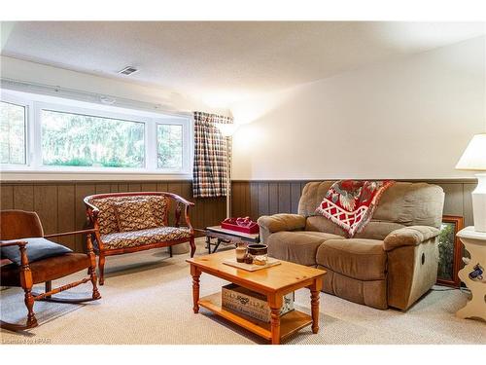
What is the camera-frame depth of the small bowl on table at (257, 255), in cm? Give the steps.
Edges: (257, 243), (257, 265)
True size across the view ≈ 13.9 cm
Size in pixels = 265 - 243 = 22 px
Focal length ≈ 310 px
Depth = focal length × true size / size in pixels = 310 × 13.9 / 22 = 195.9 cm
